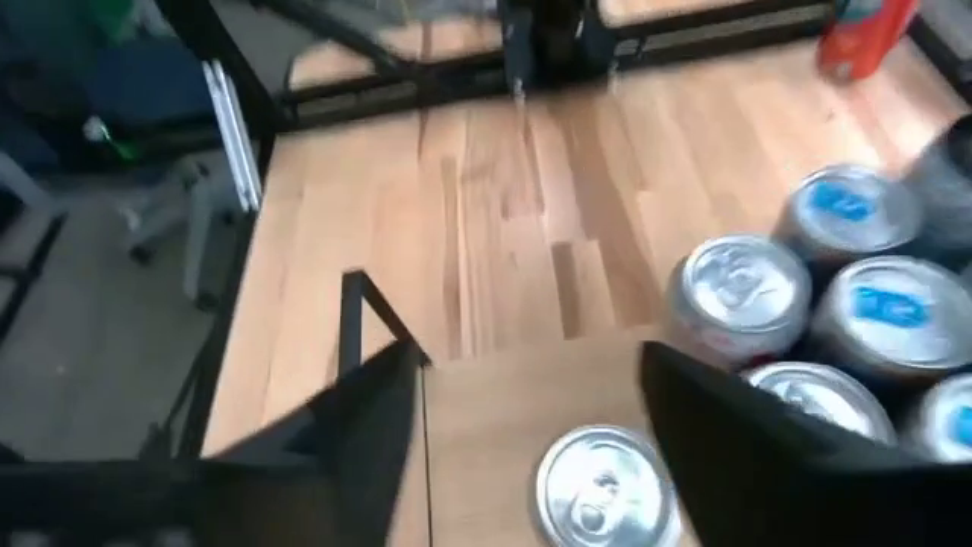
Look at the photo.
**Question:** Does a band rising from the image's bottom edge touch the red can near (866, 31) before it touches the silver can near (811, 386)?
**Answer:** No

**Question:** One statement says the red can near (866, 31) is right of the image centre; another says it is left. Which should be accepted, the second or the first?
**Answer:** The first

